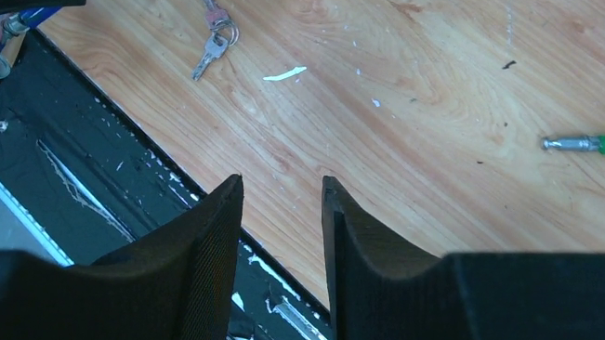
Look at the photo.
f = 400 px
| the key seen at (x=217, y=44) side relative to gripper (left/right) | left |
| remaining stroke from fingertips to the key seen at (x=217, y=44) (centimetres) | 17 |
